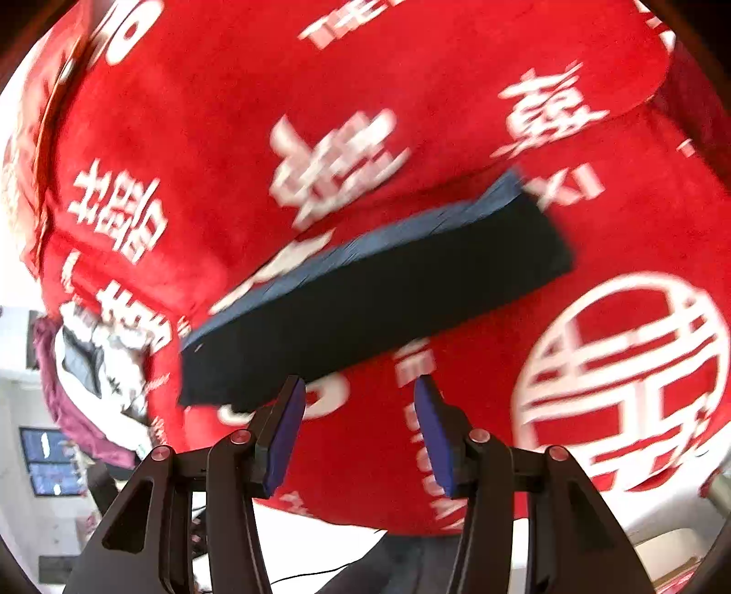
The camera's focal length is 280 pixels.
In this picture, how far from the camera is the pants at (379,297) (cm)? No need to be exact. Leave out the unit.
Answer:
36
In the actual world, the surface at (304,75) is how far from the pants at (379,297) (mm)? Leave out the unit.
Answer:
295
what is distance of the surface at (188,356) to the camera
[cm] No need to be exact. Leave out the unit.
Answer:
58
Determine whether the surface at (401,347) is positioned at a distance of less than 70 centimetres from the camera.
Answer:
yes
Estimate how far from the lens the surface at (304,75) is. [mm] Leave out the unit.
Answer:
228
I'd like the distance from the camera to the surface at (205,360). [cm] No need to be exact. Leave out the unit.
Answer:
54
